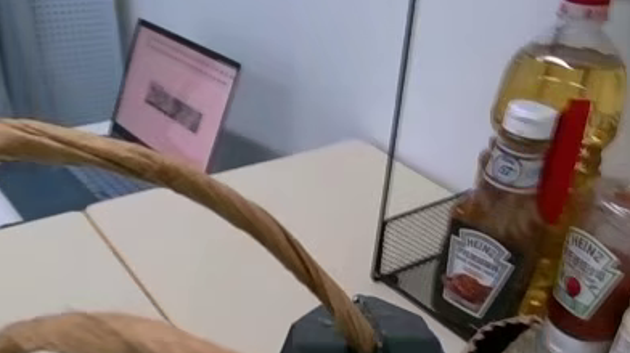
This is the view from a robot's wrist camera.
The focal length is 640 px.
narrower than 4.6 inches, the bottle located at 487,260? (yes/no)

yes

For this image, determine the depth of the bottle located at 487,260. Tell me briefly.

The bottle located at 487,260 lies at roughly 18.9 inches from the camera.

